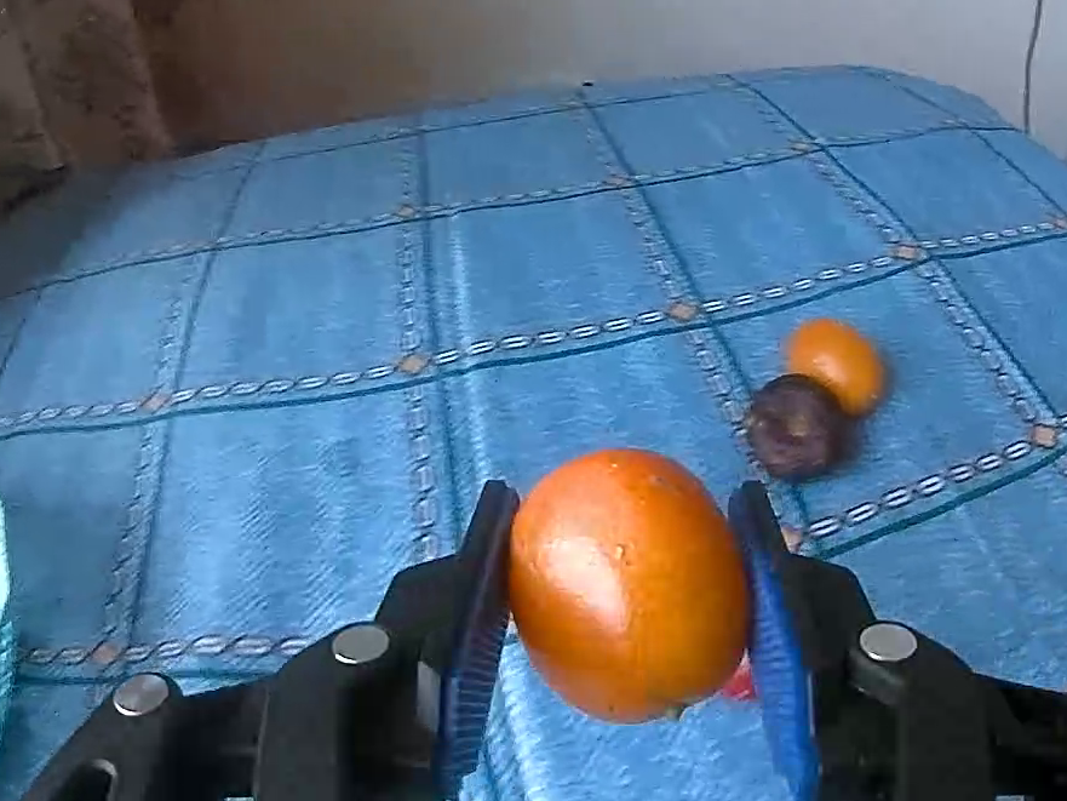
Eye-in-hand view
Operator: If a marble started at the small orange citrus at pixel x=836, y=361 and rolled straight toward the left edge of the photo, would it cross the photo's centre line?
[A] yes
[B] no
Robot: A
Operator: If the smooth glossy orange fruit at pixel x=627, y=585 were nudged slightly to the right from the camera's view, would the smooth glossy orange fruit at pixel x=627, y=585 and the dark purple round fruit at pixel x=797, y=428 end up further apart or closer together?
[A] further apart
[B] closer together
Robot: B
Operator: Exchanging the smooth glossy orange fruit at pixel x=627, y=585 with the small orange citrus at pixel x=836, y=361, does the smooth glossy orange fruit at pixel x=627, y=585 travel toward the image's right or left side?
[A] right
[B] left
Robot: A
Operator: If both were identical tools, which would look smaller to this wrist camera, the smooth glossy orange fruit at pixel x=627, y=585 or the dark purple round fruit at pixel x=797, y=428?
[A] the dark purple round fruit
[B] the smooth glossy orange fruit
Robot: A
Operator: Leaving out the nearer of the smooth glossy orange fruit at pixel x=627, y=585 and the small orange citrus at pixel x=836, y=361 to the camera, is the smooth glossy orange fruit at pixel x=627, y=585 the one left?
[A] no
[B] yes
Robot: A
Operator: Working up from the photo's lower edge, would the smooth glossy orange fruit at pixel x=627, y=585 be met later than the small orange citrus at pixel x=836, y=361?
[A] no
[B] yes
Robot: A
